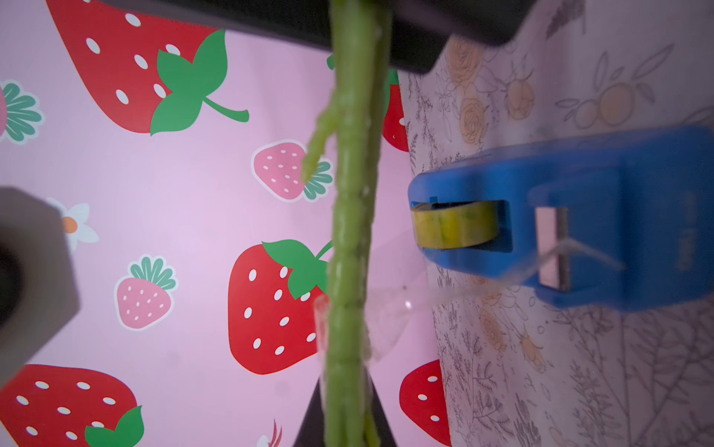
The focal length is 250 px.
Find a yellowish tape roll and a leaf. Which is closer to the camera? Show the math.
Yellowish tape roll: pixel (462, 225), depth: about 11.8 cm
Leaf: pixel (177, 112), depth: about 27.8 cm
Compare the depths: 11.8 < 27.8
Closer: yellowish tape roll
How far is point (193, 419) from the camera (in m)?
0.318
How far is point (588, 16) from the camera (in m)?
0.085
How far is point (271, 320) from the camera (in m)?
0.319
